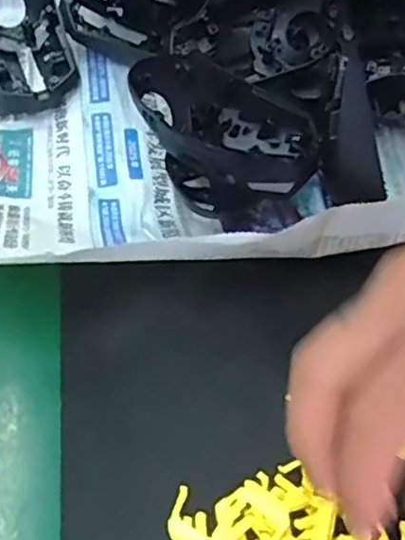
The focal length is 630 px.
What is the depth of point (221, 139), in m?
0.342
